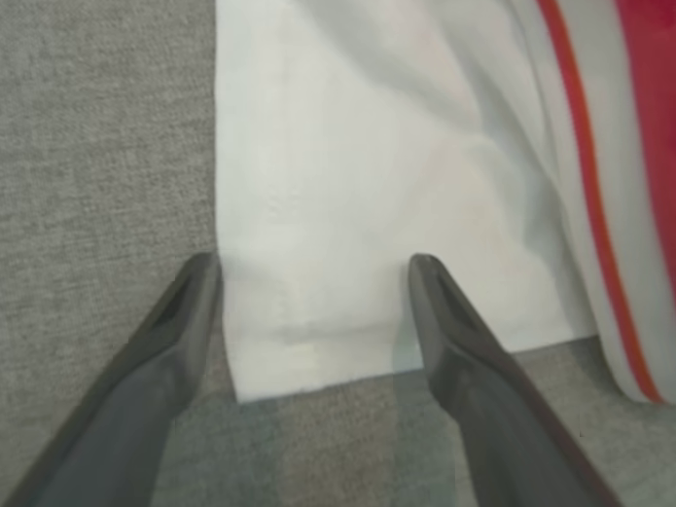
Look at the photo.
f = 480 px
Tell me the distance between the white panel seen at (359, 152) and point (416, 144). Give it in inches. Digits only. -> 0.6
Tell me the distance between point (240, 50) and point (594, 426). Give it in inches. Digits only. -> 4.7
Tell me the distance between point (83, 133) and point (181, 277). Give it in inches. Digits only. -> 1.5
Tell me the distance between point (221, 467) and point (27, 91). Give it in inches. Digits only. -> 3.4
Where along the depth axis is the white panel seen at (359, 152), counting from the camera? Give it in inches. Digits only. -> 4.4
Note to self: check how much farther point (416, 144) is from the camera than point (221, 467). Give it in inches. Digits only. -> 1.1
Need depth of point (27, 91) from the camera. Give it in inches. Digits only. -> 3.7
